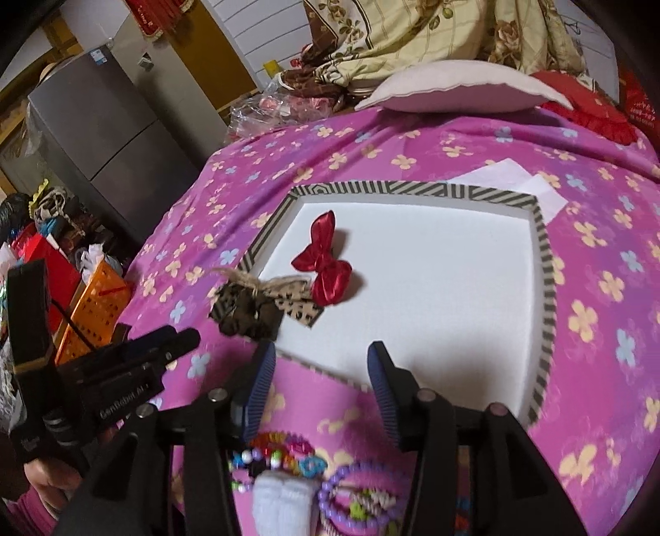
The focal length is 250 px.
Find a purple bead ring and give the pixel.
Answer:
[363,490]

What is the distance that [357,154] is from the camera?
39.7 cm

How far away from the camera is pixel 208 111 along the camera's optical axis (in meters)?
1.19

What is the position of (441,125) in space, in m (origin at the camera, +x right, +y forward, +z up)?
(0.235, 0.372, 0.300)

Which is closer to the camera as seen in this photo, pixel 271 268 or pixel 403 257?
pixel 403 257

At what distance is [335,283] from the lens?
24.5 centimetres

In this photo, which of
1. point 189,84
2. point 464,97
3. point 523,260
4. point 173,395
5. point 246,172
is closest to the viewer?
point 523,260

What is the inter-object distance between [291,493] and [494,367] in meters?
0.19

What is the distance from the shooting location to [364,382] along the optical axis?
0.20m

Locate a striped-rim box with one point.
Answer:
[544, 264]

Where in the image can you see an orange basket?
(96, 305)

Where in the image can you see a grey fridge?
(103,123)

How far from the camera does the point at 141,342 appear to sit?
177 mm

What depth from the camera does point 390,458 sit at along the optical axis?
0.16 m

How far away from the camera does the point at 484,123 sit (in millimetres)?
303

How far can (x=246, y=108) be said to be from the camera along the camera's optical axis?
74.5 centimetres

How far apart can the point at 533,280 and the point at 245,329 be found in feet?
0.94

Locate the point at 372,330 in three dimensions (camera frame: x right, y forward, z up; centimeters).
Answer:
(5.0, 22.7, -4.5)

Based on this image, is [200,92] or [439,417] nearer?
[439,417]

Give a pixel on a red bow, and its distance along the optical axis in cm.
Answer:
(325, 262), 26.9 cm

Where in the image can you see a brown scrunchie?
(247, 313)

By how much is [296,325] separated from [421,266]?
0.14 meters

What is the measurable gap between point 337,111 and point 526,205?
725mm
